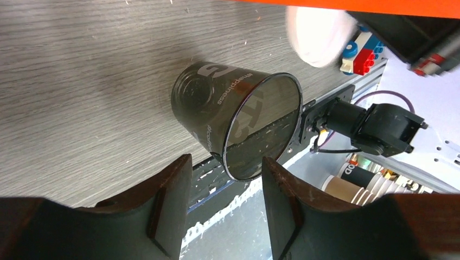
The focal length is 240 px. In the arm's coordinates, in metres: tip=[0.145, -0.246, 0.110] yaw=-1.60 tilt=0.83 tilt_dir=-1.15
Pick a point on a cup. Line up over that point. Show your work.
Cup: pixel (237, 104)
Where the gripper would land: (219, 155)
Gap right in the image ≈ 0.013 m
Gap up in the image ≈ 0.033 m
Image right, in the arm's axes = (cos(yaw), sin(yaw)) = (cos(-1.60), sin(-1.60)) = (-0.029, -1.000)
Image up, in the arm's axes = (-sin(yaw), cos(yaw)) = (1.000, -0.029)
Move = gap right × image right + gap up × image up = 0.013 × (-0.029, -1.000) + 0.033 × (1.000, -0.029) = (0.033, -0.014) m
Goal = tip + move = (0.145, -0.246) + (0.033, -0.014) = (0.178, -0.260) m
Length of the move = √(0.033² + (-0.014)²) = 0.036 m
Lined up to begin with (within 0.02 m)? 0.036 ≥ 0.02, so no
